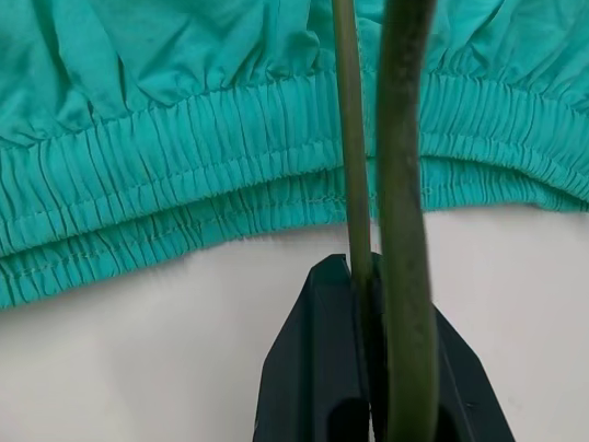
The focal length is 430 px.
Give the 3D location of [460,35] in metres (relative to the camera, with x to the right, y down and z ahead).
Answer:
(0.044, -0.050, 0.114)

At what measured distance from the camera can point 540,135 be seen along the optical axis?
0.421ft

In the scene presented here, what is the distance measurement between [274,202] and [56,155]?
55mm

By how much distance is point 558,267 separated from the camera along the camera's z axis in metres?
0.152

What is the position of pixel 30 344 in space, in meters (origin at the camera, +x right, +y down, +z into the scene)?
(-0.072, 0.034, 0.118)

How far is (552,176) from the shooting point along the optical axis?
0.133 m

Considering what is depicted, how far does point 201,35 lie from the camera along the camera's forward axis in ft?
0.338

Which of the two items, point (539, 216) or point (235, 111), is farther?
point (539, 216)

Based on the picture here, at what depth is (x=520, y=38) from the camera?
0.389ft

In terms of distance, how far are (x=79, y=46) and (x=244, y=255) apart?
0.067 m

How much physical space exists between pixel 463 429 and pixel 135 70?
100mm

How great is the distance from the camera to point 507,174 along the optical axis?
0.135 meters

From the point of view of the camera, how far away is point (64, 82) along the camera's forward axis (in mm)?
105

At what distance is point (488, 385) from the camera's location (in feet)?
0.211

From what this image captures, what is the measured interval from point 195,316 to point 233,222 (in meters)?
0.030

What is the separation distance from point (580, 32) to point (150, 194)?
0.432 feet

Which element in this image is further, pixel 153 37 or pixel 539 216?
pixel 539 216

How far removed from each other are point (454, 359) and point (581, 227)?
0.119 meters

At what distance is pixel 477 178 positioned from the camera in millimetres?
134

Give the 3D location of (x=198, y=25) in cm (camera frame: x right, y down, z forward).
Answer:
(-2.2, -4.6, 10.2)
